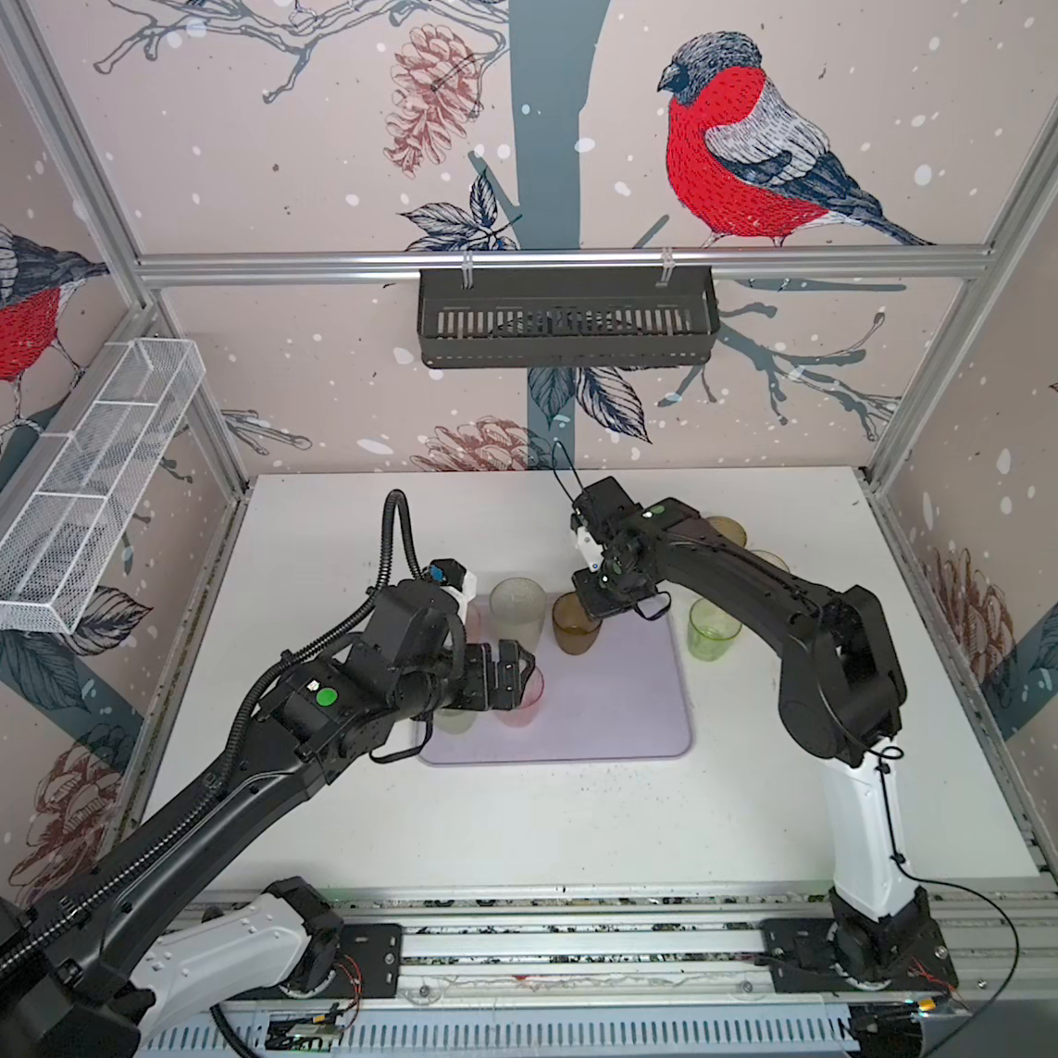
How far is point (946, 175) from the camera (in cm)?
87.6
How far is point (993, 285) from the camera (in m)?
0.948
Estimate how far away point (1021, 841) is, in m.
0.833
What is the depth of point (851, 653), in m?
0.603
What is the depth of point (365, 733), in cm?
51.0
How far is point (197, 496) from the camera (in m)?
1.155
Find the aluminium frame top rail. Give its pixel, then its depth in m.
(148, 258), 0.937 m
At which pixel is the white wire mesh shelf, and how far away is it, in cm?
(40, 574), 71.0 cm
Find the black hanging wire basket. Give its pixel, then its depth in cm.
(465, 322), 94.7 cm
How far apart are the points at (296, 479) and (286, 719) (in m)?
0.819
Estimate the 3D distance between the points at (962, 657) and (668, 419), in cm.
59.5
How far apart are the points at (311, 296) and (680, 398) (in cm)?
62.1
